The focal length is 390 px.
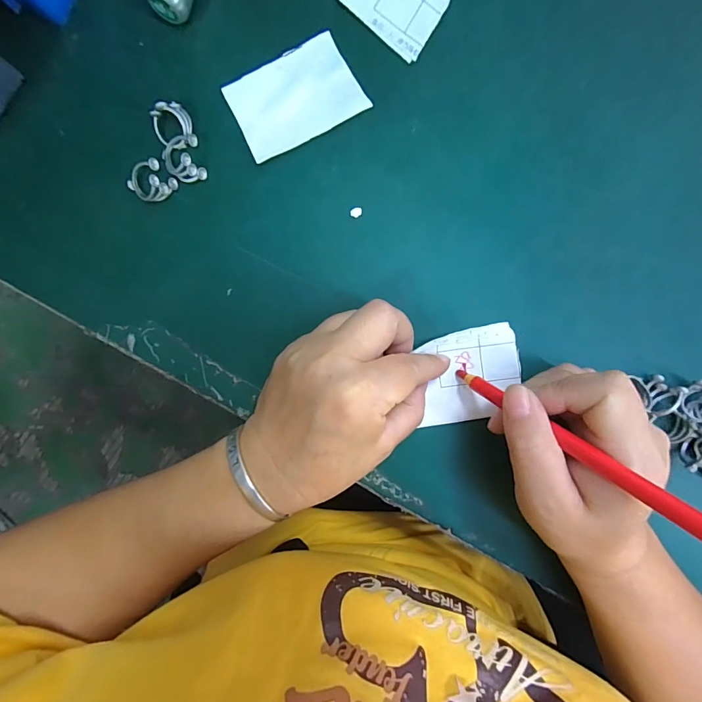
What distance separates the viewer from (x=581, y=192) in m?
0.235

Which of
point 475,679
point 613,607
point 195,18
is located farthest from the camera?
point 195,18

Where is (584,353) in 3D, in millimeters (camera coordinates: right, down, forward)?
(145, 2, 242)

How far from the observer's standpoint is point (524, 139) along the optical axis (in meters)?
0.232

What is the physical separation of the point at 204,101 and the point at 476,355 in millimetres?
220

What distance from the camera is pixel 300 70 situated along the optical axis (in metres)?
0.226

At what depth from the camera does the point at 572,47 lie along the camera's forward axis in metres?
0.231

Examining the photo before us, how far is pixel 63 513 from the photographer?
0.209 meters

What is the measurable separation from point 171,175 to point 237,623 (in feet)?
0.745

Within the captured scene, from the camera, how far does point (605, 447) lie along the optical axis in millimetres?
168

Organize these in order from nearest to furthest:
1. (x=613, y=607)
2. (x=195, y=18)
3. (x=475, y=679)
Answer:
(x=475, y=679) → (x=613, y=607) → (x=195, y=18)

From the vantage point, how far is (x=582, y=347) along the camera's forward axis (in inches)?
9.53

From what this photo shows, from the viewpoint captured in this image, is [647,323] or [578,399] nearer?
[578,399]

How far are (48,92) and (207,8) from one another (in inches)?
4.06

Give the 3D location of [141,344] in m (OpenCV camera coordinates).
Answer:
(-0.126, -0.004, 0.235)

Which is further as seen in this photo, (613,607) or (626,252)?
(626,252)

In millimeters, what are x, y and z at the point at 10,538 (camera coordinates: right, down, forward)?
(-178, 97, 202)

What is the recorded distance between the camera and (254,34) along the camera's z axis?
22.5cm

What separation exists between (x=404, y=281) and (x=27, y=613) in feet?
0.835

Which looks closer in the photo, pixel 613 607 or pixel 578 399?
pixel 578 399

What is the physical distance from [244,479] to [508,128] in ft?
0.814

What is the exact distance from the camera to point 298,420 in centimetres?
18.4

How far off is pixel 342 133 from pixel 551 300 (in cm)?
16.2
